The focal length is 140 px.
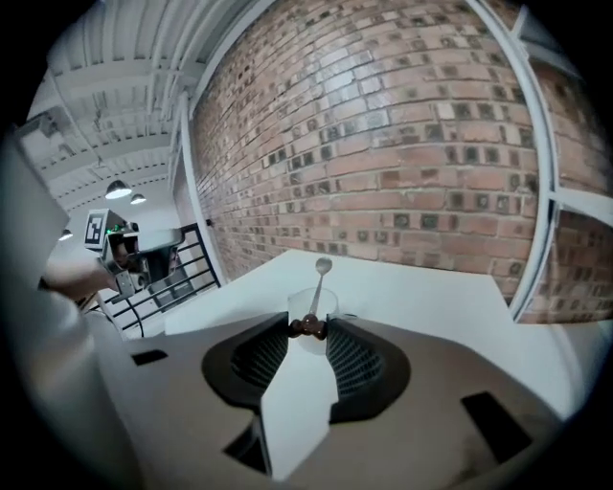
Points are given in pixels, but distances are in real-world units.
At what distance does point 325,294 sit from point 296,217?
0.481 m

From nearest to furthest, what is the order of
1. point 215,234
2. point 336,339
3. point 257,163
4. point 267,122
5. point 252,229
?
point 336,339, point 267,122, point 257,163, point 252,229, point 215,234

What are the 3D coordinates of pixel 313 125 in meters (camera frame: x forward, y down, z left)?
(0.469, -0.453, -0.032)

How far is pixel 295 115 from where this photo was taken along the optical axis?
495 mm

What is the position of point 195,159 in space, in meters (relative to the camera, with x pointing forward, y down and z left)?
(1.506, -1.123, 1.488)

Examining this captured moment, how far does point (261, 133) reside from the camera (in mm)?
649

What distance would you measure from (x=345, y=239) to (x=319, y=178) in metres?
0.263

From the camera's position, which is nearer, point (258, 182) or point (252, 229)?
point (258, 182)

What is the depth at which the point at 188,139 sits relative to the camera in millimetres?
1149

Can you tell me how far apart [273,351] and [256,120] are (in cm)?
97.1

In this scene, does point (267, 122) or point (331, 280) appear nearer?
point (331, 280)

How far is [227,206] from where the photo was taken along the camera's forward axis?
1.158 metres

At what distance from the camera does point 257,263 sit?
1.115 metres

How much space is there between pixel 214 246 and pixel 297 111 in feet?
5.918

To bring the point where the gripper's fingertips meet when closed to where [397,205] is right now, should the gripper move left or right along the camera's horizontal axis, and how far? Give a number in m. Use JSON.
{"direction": "right", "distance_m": 0.292}

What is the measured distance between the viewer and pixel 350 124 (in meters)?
0.391

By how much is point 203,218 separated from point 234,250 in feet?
1.765

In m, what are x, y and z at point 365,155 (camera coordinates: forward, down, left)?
(0.403, -0.279, -0.193)

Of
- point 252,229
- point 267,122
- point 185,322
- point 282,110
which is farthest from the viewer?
point 252,229

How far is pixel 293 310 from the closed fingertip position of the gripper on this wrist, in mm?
140

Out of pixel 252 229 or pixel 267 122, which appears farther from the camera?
pixel 252 229

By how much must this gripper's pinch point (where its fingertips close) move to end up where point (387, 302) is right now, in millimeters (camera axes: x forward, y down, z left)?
(197, 94, -204)

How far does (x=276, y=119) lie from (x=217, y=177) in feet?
2.924

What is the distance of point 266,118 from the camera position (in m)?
0.589

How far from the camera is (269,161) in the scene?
0.673 metres

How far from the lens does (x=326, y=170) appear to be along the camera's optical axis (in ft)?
1.667

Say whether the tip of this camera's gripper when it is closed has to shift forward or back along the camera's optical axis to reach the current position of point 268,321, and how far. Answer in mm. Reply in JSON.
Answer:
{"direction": "back", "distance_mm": 18}
